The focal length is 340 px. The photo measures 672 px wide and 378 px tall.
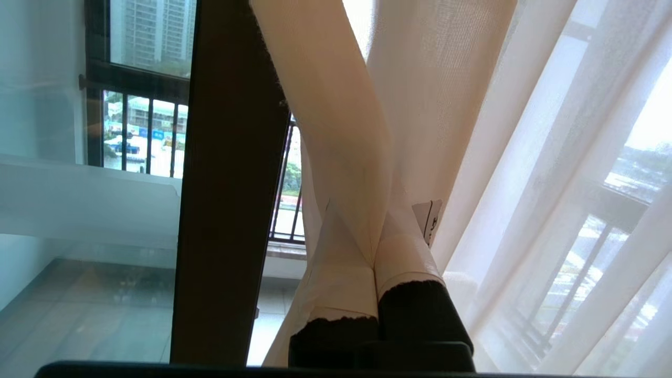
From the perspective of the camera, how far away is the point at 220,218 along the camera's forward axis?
374 mm

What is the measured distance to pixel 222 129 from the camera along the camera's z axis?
1.110 ft

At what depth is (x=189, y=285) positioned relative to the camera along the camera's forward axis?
0.403 meters

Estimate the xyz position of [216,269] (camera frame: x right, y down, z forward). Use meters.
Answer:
(-0.144, 0.091, 0.398)

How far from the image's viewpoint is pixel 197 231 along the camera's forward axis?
379mm

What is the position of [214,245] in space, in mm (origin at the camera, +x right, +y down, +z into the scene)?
(-141, 62, 386)

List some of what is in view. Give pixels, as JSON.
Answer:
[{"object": "curtains", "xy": [336, 130]}]

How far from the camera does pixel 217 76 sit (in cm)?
32.4

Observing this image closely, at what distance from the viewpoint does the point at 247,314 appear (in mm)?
437

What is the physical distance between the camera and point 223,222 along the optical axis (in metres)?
0.378

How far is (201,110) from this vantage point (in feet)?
1.080
